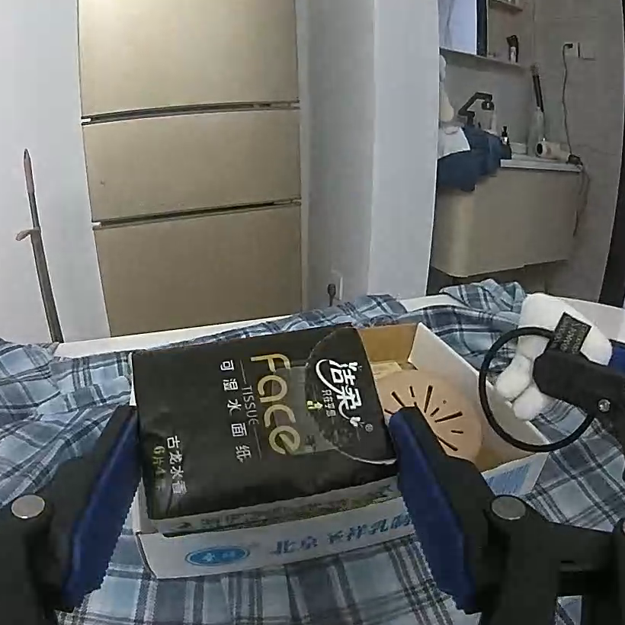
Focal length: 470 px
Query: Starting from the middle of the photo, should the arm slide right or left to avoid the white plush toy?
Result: Left.
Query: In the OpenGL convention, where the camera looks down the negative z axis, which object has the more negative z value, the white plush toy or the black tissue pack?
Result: The white plush toy.
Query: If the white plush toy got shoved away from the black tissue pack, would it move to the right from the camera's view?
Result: Yes.
